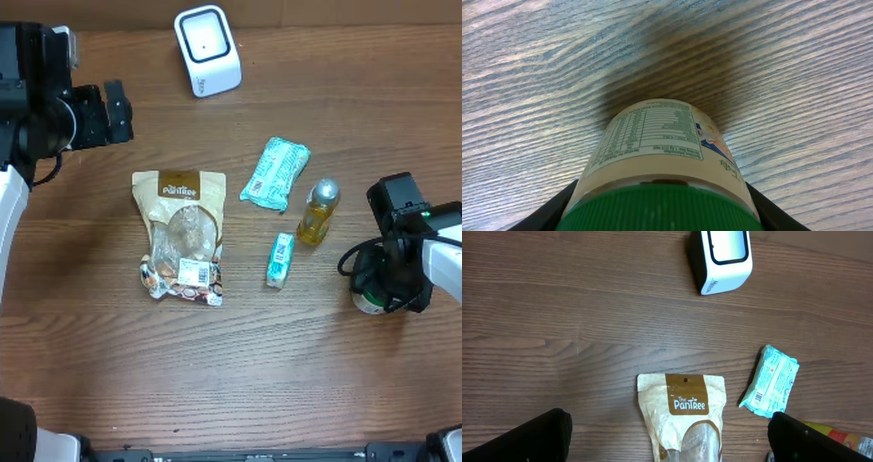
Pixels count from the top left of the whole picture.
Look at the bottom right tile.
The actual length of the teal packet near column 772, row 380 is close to 12.0 cm.
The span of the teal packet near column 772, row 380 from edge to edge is 7.3 cm.
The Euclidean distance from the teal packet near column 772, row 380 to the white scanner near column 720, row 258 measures 22.7 cm.
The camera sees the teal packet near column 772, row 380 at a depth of 36.5 cm.
